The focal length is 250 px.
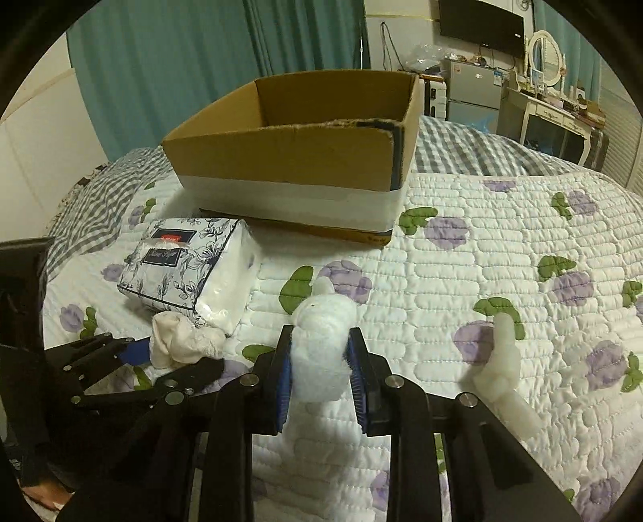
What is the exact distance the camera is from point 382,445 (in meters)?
0.113

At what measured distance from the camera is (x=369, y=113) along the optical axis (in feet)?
0.853

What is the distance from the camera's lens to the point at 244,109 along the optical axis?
10.36 inches

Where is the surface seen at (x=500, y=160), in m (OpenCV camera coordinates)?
(0.251, -0.152, 0.254)

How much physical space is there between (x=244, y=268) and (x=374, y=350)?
112 mm

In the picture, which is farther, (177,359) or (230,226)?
(230,226)

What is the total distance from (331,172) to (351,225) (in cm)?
5.0

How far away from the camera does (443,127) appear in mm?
325

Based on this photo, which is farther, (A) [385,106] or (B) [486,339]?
(A) [385,106]

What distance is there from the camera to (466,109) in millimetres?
1149

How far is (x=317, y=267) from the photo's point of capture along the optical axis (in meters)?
0.202

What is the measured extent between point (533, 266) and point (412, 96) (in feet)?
0.580

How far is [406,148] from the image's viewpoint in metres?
0.140

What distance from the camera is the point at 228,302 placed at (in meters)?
0.170

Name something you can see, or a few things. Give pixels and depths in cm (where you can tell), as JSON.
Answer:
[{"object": "flowered quilt", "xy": [502, 241], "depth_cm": 18.5}, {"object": "cream tissue", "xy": [181, 341], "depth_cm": 12.9}, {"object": "fluffy white wad", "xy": [322, 341], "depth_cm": 10.2}, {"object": "dressing table", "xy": [555, 113]}, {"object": "grey checked blanket", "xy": [93, 201]}, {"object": "tissue pack", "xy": [189, 265], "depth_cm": 15.4}]

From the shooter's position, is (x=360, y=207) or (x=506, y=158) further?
(x=506, y=158)

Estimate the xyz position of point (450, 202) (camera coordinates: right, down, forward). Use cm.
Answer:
(13.5, -6.9, 22.6)

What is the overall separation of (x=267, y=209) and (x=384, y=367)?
16.1cm
